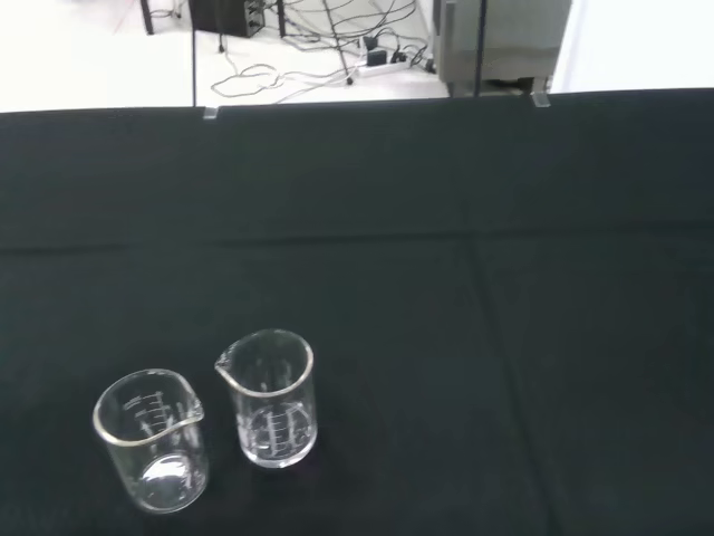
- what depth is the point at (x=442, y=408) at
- 0.6 meters
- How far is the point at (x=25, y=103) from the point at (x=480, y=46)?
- 1.5 meters
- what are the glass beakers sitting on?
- they're sitting on a surface covered with dark cloth.
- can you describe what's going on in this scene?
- two clear glass beakers with spouts and printed markings stand close together at the lower left of a dark cloth-covered surface. the rest of the surface is empty. behind it there's a bright white floor with tangled cables, a power strip and some dark equipment.
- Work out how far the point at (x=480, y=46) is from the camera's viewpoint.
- 2.0 meters
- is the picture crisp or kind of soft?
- a bit soft, with bright, washed-out areas at the top
